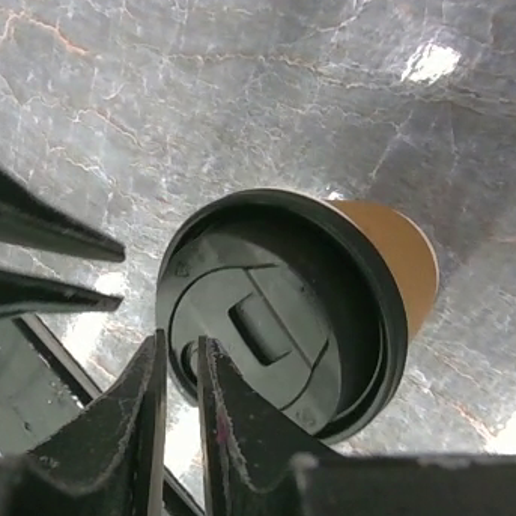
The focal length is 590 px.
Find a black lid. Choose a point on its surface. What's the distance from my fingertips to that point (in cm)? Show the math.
Where the fingertips would meet: at (182, 350), depth: about 14.9 cm
Black lid: at (271, 274), depth: about 16.9 cm
Forward = object depth - fingertip depth = 16.9 - 14.9 = 2.0 cm
Right of the fingertips: about 2.5 cm
Down from the fingertips: about -1.9 cm
Distance = sqrt(forward^2 + right^2 + down^2) = sqrt(2.0^2 + 2.5^2 + (-1.9)^2) = 3.7 cm
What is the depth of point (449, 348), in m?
0.252
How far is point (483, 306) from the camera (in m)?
0.241
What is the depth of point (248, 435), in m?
0.087
